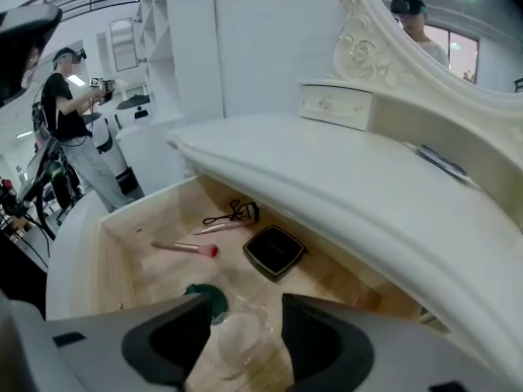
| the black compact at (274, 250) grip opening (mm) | 65 |
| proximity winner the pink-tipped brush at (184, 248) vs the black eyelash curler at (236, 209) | pink-tipped brush |
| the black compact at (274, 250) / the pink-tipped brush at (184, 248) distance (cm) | 13 |
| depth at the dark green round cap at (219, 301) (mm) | 164 |
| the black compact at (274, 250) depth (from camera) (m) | 0.20 |
